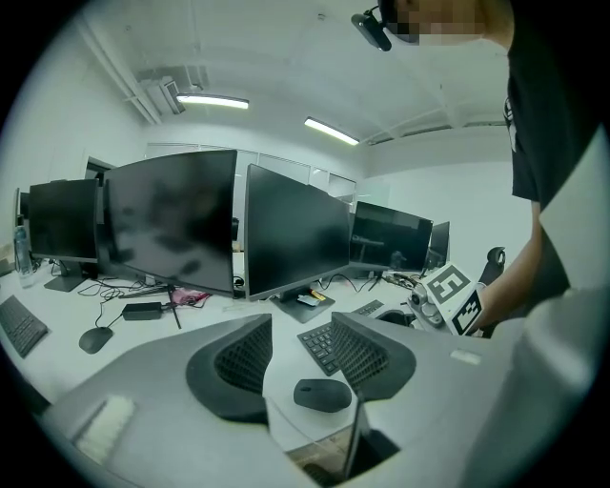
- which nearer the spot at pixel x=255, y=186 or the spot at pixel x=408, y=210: The spot at pixel x=255, y=186.
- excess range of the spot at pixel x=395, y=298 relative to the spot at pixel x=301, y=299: 10.5 centimeters.
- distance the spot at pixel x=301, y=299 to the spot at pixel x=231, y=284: 29.7 centimeters.
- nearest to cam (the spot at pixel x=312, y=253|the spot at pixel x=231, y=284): The spot at pixel x=231, y=284.
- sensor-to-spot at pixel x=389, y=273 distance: 101.2 centimeters.
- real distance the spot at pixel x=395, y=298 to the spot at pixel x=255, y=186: 80.1 centimeters.
